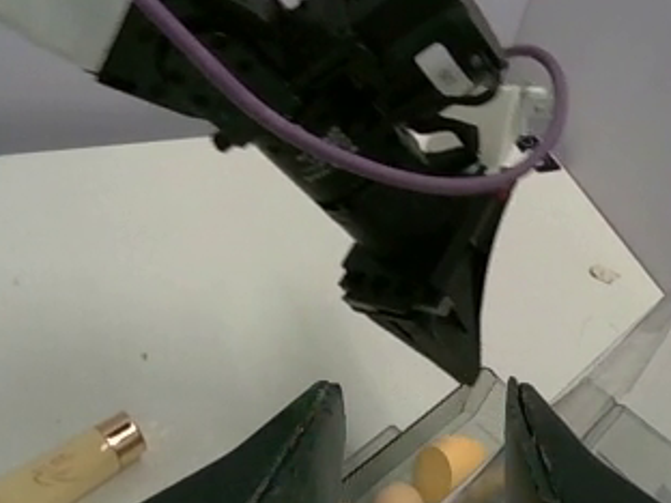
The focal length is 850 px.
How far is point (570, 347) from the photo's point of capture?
0.738 meters

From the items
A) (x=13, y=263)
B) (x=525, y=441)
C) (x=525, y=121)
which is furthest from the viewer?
(x=13, y=263)

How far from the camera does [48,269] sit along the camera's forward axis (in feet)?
2.341

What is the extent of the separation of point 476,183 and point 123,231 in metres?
0.423

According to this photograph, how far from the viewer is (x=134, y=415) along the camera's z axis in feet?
2.054

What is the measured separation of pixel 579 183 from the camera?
91.7cm

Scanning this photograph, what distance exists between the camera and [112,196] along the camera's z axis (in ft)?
2.584

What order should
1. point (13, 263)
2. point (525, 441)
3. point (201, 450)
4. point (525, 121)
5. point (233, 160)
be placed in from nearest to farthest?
point (525, 441) → point (525, 121) → point (201, 450) → point (13, 263) → point (233, 160)

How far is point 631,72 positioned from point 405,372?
0.388 meters

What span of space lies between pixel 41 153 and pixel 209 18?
1.717 ft

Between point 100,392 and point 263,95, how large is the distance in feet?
1.166

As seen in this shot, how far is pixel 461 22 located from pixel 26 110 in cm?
57.6

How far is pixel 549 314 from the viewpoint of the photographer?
30.08 inches

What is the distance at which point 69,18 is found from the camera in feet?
1.088

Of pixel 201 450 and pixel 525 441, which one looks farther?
pixel 201 450

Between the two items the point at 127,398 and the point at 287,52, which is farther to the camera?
the point at 127,398

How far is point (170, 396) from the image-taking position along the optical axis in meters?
0.642

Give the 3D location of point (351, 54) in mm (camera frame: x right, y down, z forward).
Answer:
(8, -82, 363)

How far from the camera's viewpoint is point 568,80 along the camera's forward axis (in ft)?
2.977

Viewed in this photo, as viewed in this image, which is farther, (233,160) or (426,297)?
(233,160)

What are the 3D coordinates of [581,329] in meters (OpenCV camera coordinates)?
(0.228, 0.072, 0.756)

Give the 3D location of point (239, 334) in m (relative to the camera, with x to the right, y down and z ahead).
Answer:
(-0.075, 0.067, 0.694)

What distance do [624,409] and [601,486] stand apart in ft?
1.392
